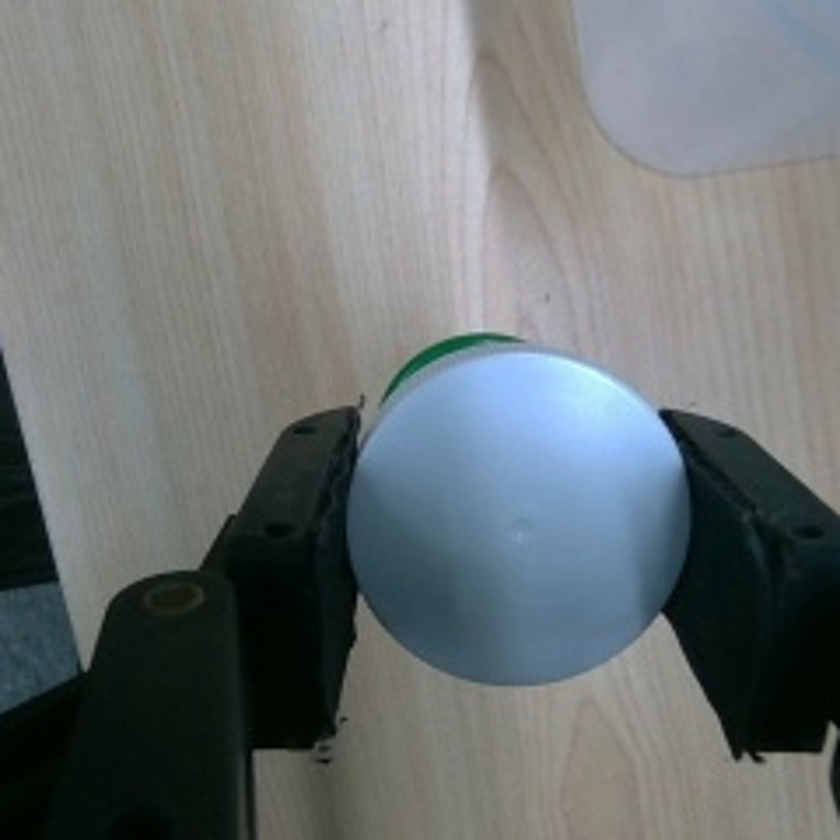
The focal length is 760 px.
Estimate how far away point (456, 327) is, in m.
0.201
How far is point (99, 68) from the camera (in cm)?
18.8
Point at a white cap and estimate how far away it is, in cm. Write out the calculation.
Pixel: (519, 481)
Opposite edges: (366, 442), (669, 593)
Size in pixels = √((669 - 366)² + (593 - 442)²) = 339 px
Real size ≈ 3.9 cm
Distance from the camera = focal length × real size / size in pixels = 760 × 3.9 / 339 = 8.7 cm
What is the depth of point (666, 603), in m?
0.093
